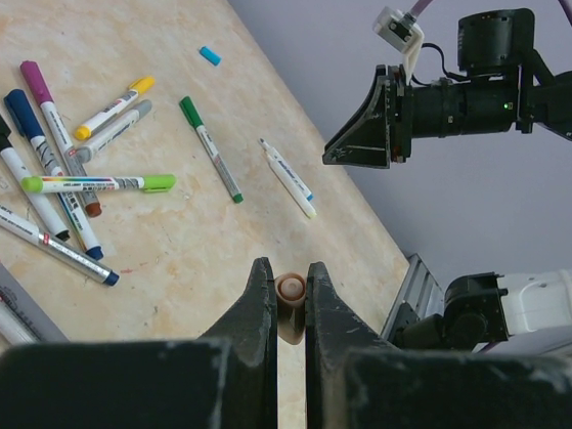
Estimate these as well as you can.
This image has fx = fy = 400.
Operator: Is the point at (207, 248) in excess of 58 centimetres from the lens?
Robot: no
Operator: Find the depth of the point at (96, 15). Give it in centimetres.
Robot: 43.8 centimetres
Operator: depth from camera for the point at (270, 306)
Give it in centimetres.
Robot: 9.9 centimetres
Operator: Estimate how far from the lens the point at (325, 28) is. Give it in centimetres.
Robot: 78.6 centimetres
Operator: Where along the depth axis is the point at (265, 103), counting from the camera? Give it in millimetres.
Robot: 662 millimetres
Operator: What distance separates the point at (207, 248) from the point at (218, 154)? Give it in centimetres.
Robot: 12.9 centimetres
